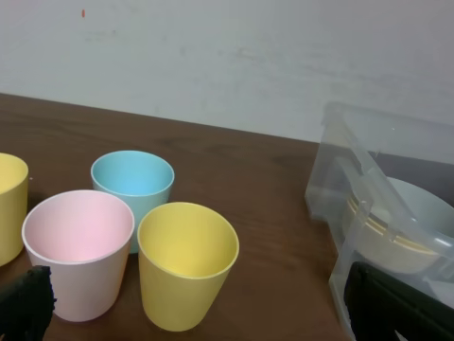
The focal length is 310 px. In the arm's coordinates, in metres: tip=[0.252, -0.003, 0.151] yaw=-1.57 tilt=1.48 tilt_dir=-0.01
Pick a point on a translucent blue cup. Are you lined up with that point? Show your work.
Translucent blue cup: at (130, 173)
Spot straight below the gripper: below the image
Error right in the image ≈ -0.048 m
Error up in the image ≈ 0.209 m
Image right, in the arm's axes = (cos(yaw), sin(yaw)) = (cos(-1.57), sin(-1.57)) = (0.001, -1.000)
Image up, in the arm's axes = (-sin(yaw), cos(yaw)) = (1.000, 0.001)
Move = error right × image right + error up × image up = -0.048 × (0.001, -1.000) + 0.209 × (1.000, 0.001) = (0.209, 0.048) m
Target = tip + move = (0.252, -0.003) + (0.209, 0.048) = (0.461, 0.045) m
Length of the move = √(0.209² + 0.048²) = 0.214 m
Lined up (within 0.02 m)? 0.214 ≥ 0.02, so no
